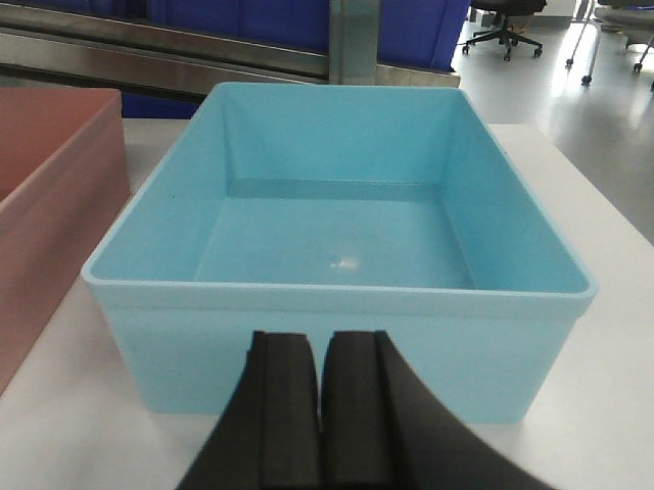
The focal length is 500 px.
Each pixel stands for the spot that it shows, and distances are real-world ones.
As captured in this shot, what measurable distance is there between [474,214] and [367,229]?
100mm

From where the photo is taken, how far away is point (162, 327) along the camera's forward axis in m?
0.26

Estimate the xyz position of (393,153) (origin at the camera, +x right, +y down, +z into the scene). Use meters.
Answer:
(0.070, -0.078, 0.519)

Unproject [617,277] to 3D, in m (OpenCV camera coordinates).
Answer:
(0.241, 0.039, 0.421)

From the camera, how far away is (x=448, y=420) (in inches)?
3.14

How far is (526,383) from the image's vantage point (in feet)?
0.91

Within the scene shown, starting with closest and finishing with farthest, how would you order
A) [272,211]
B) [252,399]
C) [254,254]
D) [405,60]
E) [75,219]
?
[252,399] → [75,219] → [254,254] → [272,211] → [405,60]

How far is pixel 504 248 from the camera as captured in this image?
0.35 m

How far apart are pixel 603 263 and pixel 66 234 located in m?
0.43

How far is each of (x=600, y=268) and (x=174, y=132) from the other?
499mm

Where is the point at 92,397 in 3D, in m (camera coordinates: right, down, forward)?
(-0.140, 0.101, 0.306)

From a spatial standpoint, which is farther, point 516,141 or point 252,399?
point 516,141

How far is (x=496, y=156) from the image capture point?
0.37 meters

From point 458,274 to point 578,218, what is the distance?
0.17 metres

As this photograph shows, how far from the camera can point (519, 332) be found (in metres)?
0.25

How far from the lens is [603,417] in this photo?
307 mm

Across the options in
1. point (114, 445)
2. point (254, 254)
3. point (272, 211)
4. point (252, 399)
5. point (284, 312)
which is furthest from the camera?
point (272, 211)

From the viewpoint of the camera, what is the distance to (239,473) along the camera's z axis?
0.226 feet

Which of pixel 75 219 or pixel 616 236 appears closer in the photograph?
pixel 75 219

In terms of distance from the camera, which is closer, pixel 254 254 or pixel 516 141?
pixel 254 254

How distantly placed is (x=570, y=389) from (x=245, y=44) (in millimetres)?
567

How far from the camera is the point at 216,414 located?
11.72 inches

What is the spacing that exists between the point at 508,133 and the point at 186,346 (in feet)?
1.82
